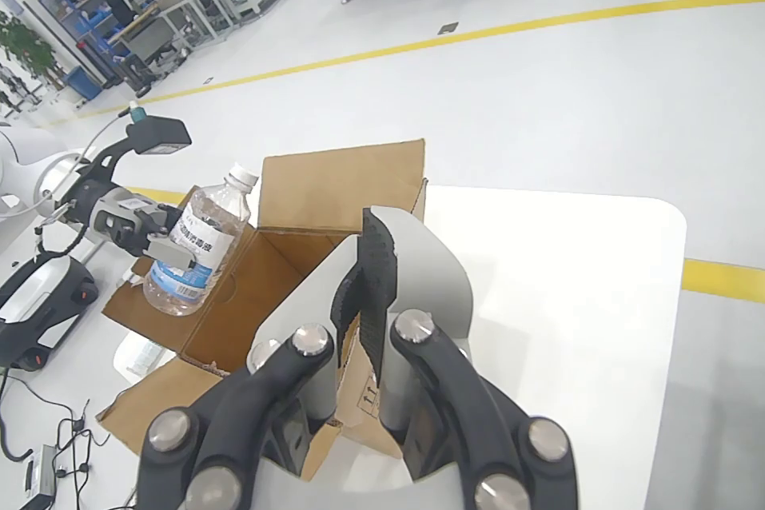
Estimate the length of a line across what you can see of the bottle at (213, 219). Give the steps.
Physical size ≈ 17.9 cm
Edge pixels: (163, 311), (242, 168)
Size in pixels = √((242 − 163)² + (311 − 168)²) = 163 px
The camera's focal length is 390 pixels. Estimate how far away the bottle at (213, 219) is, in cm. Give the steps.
Depth = focal length × physical size ÷ size in pixels = 390 × 17.9 ÷ 163 = 42.8 cm
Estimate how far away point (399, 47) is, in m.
2.64
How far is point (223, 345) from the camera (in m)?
0.62
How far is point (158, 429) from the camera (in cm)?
6.8
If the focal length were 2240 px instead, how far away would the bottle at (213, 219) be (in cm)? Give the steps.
Depth = focal length × physical size ÷ size in pixels = 2240 × 17.9 ÷ 163 = 246.0 cm
